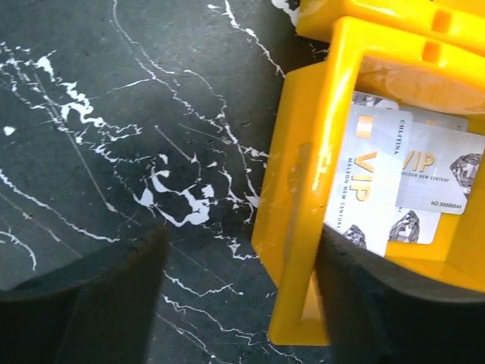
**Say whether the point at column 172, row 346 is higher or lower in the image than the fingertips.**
lower

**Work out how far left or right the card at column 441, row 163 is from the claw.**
right by 0.129m

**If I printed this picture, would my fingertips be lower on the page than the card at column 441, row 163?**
yes

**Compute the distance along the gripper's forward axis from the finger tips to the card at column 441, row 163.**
~0.061m

